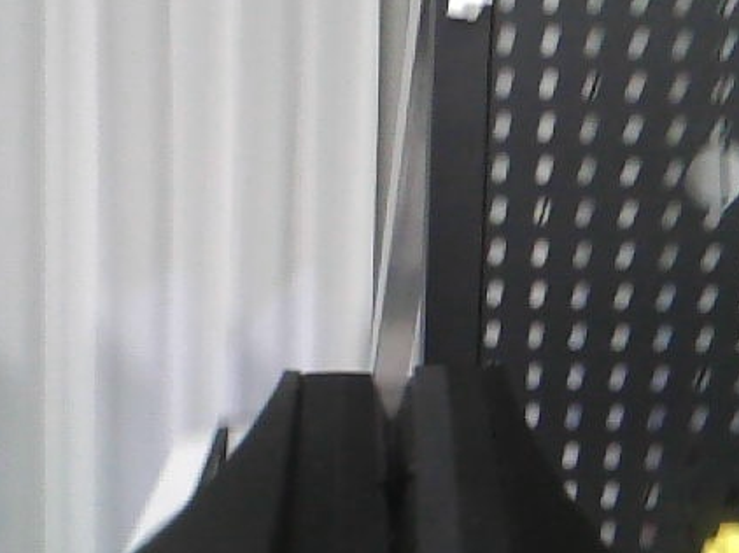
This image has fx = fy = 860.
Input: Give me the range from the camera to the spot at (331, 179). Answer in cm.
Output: Somewhere near 104.3 cm.
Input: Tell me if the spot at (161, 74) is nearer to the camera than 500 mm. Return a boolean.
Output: False
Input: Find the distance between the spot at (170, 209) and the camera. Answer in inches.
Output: That's 41.3 in.
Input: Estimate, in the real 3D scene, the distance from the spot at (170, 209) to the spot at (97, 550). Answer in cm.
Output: Estimated: 42.5 cm.
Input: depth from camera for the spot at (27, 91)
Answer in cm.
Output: 101.4 cm, roughly.
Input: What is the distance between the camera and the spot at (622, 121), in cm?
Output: It's 31.3 cm away.
